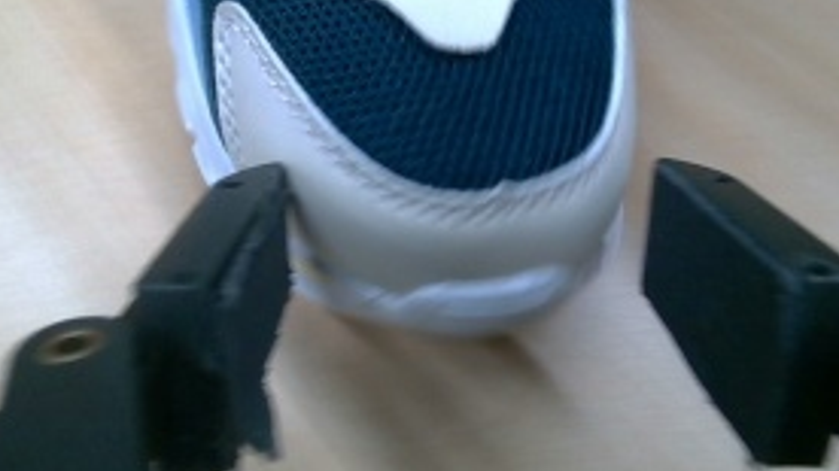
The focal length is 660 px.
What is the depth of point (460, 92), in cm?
11.1
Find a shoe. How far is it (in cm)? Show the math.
Pixel: (399, 31)
Opposite edges: (177, 65), (627, 65)
Size in pixels = 627 - 177 = 450 px
True size ≈ 8.5 cm
Depth = focal length × true size / size in pixels = 660 × 8.5 / 450 = 12.5 cm
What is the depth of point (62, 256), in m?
0.135
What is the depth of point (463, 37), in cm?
11.5
